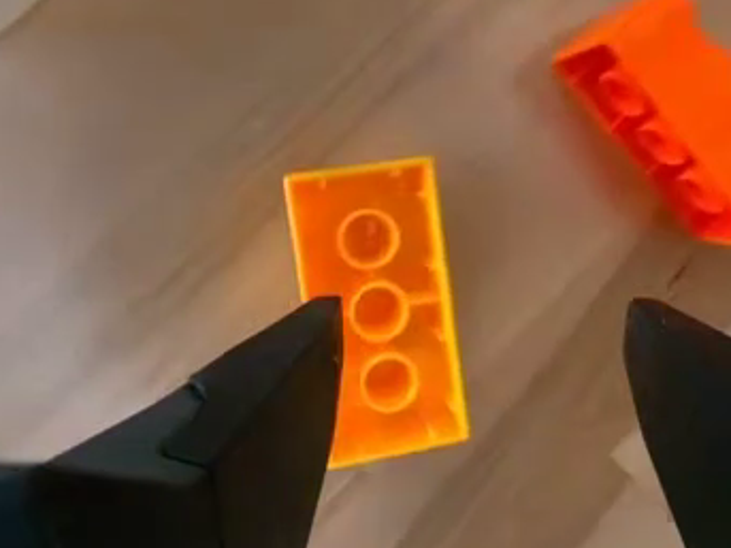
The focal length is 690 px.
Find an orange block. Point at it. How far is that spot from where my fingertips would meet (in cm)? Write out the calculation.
Where the fingertips would meet: pixel (497, 334), depth ≈ 11.0 cm
Orange block: pixel (365, 218), depth ≈ 14.5 cm
Forward = object depth - fingertip depth = 14.5 - 11.0 = 3.5 cm
Right of the fingertips ≈ -2.4 cm
Down from the fingertips ≈ -1.8 cm
Distance = sqrt(forward^2 + right^2 + down^2) = sqrt(3.5^2 + (-2.4)^2 + (-1.8)^2) = 4.6 cm
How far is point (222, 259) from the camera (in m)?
0.17
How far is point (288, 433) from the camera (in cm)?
7.6
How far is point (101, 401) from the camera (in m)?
0.16
